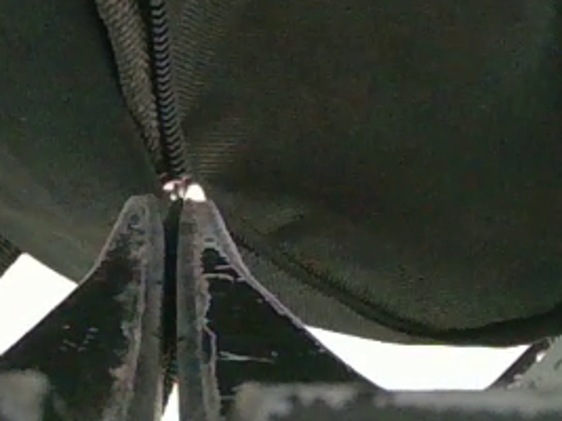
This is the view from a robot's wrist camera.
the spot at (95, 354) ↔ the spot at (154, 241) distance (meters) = 0.038
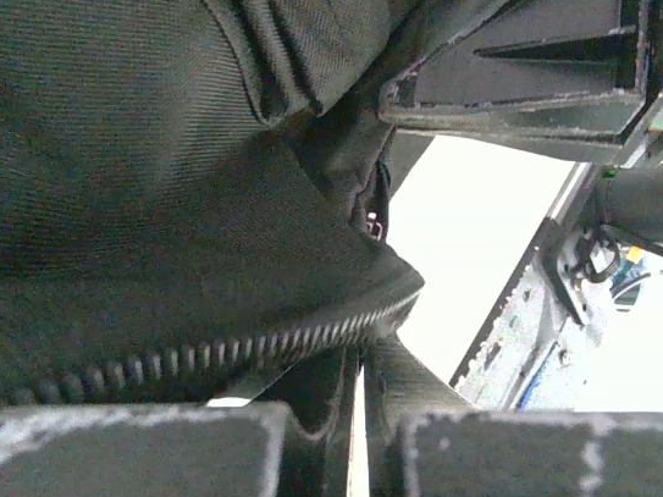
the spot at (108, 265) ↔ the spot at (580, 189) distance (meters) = 0.360
